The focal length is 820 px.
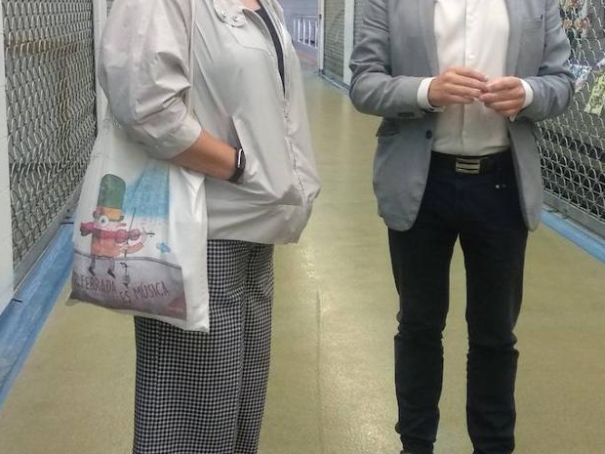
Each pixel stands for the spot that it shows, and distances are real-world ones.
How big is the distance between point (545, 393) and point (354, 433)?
66 cm

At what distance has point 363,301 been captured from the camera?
135 inches

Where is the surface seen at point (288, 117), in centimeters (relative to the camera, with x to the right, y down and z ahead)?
(-3, -21, 154)

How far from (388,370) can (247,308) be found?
121 cm

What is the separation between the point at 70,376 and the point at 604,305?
6.80 feet

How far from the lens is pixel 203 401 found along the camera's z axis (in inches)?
61.8

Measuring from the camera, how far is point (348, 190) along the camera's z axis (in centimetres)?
542

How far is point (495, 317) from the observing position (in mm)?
1843

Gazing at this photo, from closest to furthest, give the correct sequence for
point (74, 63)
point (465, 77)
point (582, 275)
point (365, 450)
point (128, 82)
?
point (128, 82), point (465, 77), point (365, 450), point (582, 275), point (74, 63)

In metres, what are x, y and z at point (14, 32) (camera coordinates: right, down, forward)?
(-1.22, -0.83, 3.54)

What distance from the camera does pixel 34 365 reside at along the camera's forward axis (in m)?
2.84

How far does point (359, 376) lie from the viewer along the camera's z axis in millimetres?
2719

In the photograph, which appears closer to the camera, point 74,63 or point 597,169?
point 597,169

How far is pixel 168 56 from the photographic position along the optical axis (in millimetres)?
1328

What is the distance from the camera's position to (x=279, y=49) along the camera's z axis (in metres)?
1.53

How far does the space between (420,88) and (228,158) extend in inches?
19.1

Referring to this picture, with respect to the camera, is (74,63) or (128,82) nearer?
(128,82)

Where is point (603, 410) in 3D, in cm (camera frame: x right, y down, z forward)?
(91, 56, 245)

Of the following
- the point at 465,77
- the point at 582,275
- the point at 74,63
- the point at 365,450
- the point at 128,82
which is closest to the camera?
the point at 128,82

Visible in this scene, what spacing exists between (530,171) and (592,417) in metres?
1.03

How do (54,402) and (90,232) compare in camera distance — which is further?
(54,402)

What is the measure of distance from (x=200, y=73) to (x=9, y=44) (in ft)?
7.95

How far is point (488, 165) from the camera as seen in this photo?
1.77 m
